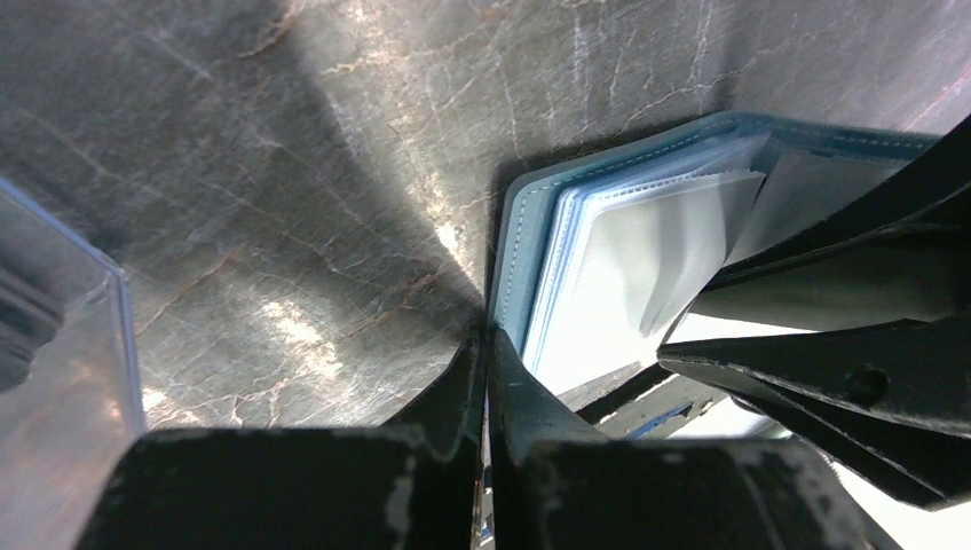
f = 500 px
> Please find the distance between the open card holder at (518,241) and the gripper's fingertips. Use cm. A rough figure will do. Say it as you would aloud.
Four centimetres.
